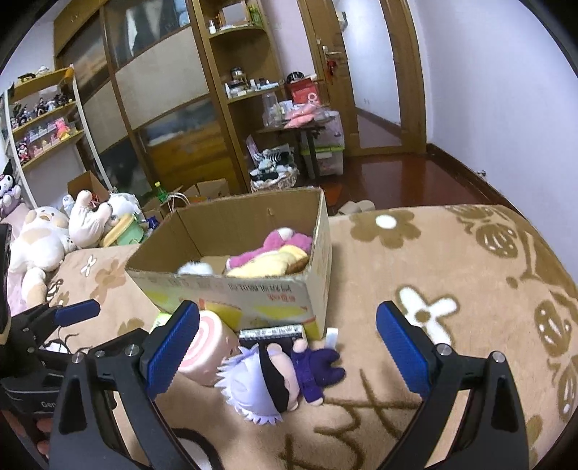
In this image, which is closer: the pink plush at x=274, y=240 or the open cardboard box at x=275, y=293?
The open cardboard box, it seems.

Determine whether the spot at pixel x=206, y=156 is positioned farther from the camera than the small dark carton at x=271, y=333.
Yes

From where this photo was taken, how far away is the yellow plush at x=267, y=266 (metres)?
Estimated at 0.201 m.

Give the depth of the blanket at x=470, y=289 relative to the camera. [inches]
8.1 in from the camera.

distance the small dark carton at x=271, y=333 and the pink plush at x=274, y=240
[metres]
It's about 0.124 m.

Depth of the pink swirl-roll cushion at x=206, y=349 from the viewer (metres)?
0.189 m.

